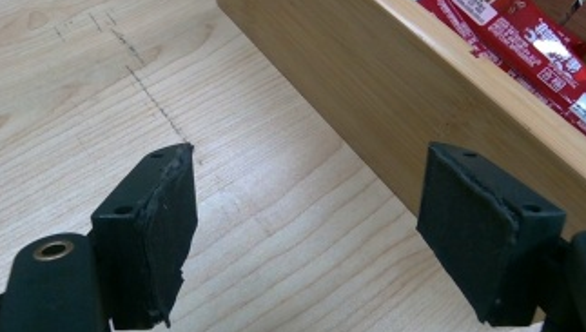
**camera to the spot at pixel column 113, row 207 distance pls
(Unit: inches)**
3.0 in

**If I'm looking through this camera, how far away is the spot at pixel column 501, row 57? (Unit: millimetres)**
152 mm

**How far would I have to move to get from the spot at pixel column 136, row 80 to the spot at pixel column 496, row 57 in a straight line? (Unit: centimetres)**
16.5 cm

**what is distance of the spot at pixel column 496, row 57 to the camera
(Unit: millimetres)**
153 mm

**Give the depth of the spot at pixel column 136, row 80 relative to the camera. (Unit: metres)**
0.202 m

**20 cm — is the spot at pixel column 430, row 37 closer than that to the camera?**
Yes

